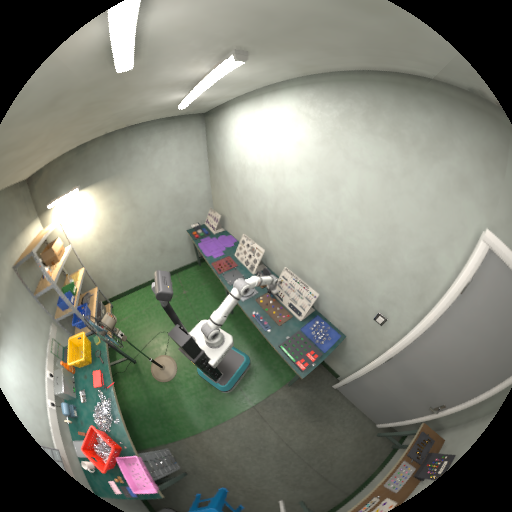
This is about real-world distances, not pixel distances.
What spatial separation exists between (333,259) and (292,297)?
538 mm

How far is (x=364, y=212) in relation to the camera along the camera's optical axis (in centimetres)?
81.7

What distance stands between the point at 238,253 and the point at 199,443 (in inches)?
90.64

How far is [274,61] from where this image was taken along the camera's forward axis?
48.6 centimetres

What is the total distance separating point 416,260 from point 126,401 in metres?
3.05

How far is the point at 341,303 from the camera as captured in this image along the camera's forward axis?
1206mm

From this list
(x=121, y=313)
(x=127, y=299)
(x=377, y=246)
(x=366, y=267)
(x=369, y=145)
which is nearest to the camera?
(x=369, y=145)

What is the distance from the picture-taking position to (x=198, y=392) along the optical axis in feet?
4.79

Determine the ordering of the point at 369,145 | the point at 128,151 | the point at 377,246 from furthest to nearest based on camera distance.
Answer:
the point at 128,151, the point at 377,246, the point at 369,145

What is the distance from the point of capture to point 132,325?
206.8 cm

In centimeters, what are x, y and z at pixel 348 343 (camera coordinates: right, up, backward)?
(82.2, -77.7, -125.3)

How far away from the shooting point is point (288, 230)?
1448 millimetres

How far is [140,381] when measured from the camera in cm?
142.9

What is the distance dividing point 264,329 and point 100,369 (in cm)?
164.3

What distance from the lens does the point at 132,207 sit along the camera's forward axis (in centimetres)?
197.7

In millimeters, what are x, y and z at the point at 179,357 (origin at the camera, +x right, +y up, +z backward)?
(-969, -1286, -1789)

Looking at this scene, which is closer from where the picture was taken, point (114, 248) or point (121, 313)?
point (114, 248)

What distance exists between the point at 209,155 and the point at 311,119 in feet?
6.04

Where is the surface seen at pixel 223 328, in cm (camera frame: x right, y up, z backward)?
(-43.8, -97.6, -217.0)

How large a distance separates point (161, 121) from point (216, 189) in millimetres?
1341

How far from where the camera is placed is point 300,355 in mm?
1142

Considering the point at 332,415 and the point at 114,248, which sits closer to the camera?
the point at 332,415

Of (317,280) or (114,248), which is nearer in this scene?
(317,280)
